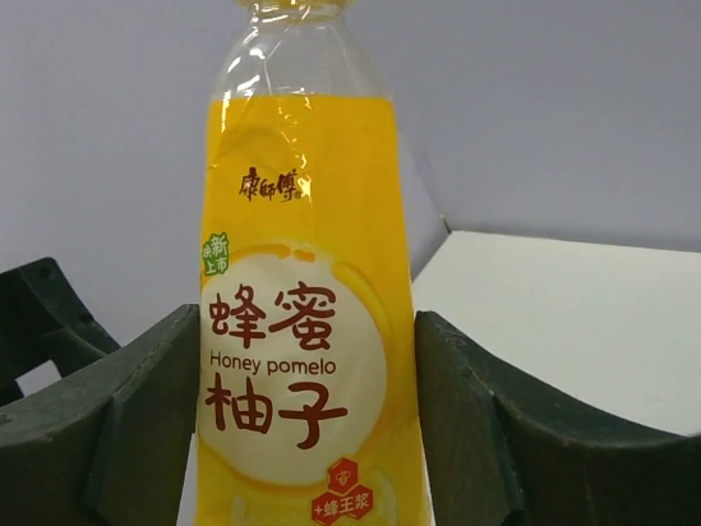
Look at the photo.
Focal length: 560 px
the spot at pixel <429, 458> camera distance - 0.125 m.
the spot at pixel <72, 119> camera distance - 0.590 m.
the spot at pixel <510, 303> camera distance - 0.829 m.
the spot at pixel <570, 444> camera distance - 0.060 m.
